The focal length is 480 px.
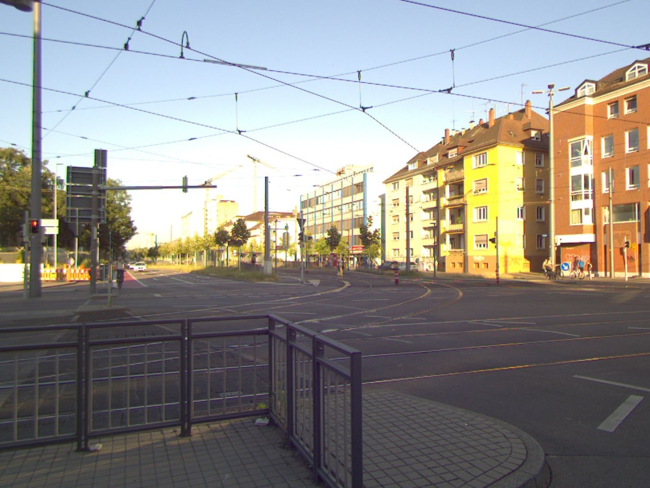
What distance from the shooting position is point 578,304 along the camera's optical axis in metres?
15.3

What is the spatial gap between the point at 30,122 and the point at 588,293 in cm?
2535

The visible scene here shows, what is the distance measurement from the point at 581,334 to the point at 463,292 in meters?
10.7

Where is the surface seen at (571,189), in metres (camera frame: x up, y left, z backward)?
(5.22, -24.79, -48.41)

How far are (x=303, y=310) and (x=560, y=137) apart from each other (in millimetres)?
45153

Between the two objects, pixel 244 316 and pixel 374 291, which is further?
pixel 374 291

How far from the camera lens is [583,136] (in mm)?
47166

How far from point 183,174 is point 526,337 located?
21.4 metres

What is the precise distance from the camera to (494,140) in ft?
185

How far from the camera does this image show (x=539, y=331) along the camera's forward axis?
9.85 metres

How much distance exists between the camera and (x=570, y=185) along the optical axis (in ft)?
172

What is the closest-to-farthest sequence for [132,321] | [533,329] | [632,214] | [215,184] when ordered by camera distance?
[533,329], [132,321], [215,184], [632,214]

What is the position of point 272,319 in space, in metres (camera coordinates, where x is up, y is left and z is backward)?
(-1.76, 1.27, -11.70)

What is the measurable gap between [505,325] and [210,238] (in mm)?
60048

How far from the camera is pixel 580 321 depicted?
1142cm

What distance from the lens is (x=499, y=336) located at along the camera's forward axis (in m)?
9.29

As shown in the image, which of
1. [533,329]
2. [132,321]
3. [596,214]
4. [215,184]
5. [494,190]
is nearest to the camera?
[533,329]

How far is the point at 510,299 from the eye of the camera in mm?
16909

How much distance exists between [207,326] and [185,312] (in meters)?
2.92

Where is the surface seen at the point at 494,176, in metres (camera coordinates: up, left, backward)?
(7.74, -20.14, -57.15)

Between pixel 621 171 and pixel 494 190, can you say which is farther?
pixel 494 190

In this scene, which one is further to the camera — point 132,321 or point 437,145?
point 437,145

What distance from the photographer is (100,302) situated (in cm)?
1636
